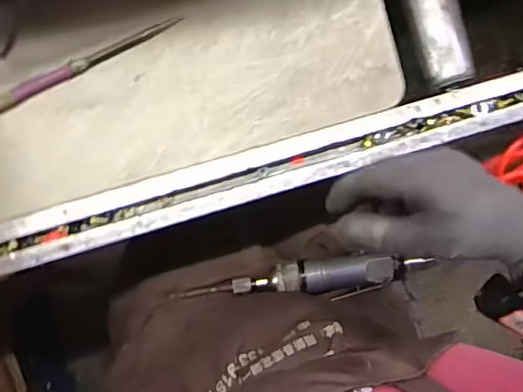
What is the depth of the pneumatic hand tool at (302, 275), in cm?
58.5
